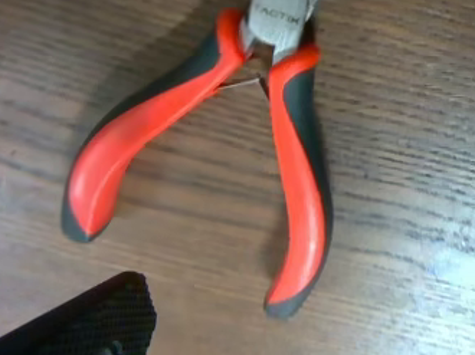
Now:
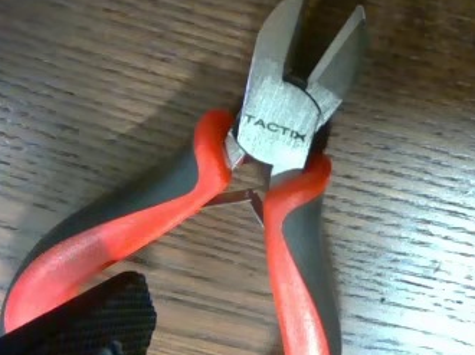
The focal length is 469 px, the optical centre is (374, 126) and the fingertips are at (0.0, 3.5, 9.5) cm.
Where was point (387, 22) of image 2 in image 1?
out of view
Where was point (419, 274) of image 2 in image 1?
[395, 151]
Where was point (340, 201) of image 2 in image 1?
[328, 87]
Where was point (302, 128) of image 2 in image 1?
[296, 13]
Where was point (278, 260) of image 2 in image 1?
[280, 126]
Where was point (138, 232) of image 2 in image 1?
[172, 108]
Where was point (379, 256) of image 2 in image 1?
[361, 135]
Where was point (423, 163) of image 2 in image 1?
[391, 51]
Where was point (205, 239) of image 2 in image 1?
[222, 127]
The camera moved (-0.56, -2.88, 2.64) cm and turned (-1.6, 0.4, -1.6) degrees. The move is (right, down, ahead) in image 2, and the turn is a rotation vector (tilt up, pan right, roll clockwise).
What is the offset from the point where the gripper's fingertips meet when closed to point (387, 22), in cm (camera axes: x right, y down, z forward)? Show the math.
In image 1: out of view, so can't triangulate
Depth by eye ≈ 7.8 cm
Right of the camera = (x - centre x) · depth / focal length = (387 - 374) · 7.8 / 469 = 0.2 cm
Down from the camera = (y - centre y) · depth / focal length = (22 - 126) · 7.8 / 469 = -1.7 cm
From the fingertips = (right, down, depth) - fingertips = (0.2, -1.7, 7.8) - (0.0, 3.5, 9.5) = (0.2, -5.2, -1.7) cm
Is that point where the fingertips would close? no
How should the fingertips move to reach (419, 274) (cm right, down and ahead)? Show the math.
In image 1: (395, 151)
Lens distortion: small
With the camera's turn undone = (395, 151) rotated by (1.6, -0.4, 1.6) degrees = (391, 138)
Shift in y = 138 - 274 = -136 px
Pixels from centre = 138 - 126 = 12 px
Depth = (focal length · move down - pixels from centre · move ahead) / shift = (469 · (-2.88) - 12 · 2.64) / (-136) = (-1350.72 - 31.68) / (-136) = -1382.4 / (-136) = 10.2 cm
Right of the camera = (x - centre x) · depth / focal length = (419 - 374) · 10.2 / 469 = 1.0 cm
Down from the camera = (y - centre y) · depth / focal length = (274 - 126) · 10.2 / 469 = 3.2 cm
From the fingertips = (right, down, depth) - fingertips = (1.0, 3.2, 10.2) - (0.0, 3.5, 9.5) = (1.0, -0.3, 0.7) cm
Is that point where the fingertips would close? maybe
